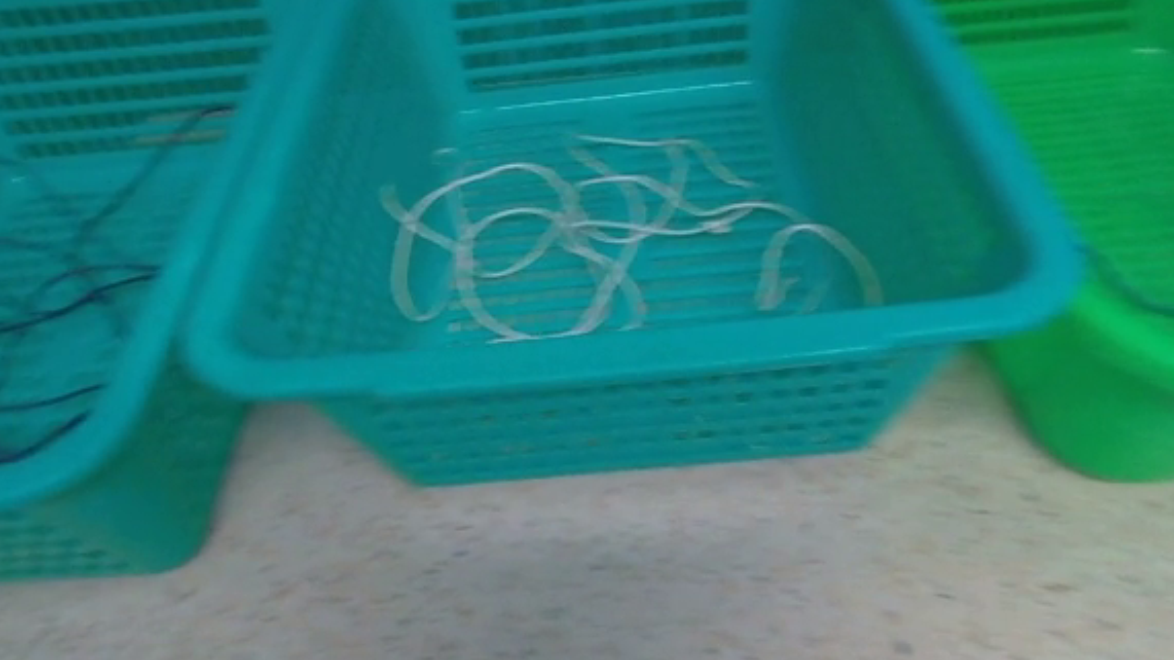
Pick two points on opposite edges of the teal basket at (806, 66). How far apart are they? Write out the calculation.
Real span ≈ 26.1 cm
Edge pixels: (233, 217), (1059, 217)
Span in pixels = 1059 − 233 = 826 px
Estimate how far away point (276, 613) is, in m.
0.29
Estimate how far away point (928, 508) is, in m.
0.30
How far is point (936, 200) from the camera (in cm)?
28.4
